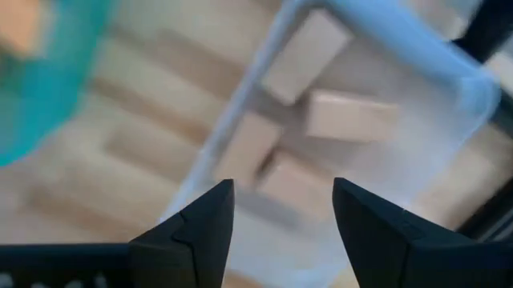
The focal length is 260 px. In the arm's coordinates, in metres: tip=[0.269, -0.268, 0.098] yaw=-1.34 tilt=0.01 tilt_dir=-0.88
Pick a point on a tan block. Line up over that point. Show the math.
Tan block: pixel (257, 133)
Spot straight below the gripper: (274, 125)
Gap right in the image ≈ -0.014 m
Gap up in the image ≈ -0.005 m
Image right, in the arm's axes = (cos(yaw), sin(yaw)) = (cos(-1.34), sin(-1.34)) = (0.229, -0.973)
Image up, in the arm's axes = (-sin(yaw), cos(yaw)) = (0.973, 0.229)
Move = gap right × image right + gap up × image up = -0.014 × (0.229, -0.973) + (-0.005) × (0.973, 0.229) = (-0.008, 0.012) m
Goal = tip + move = (0.269, -0.268) + (-0.008, 0.012) = (0.261, -0.256) m
Length of the move = √((-0.008)² + 0.012²) = 0.014 m
Lined up before moving (within 0.02 m)? 0.014 < 0.02, so yes
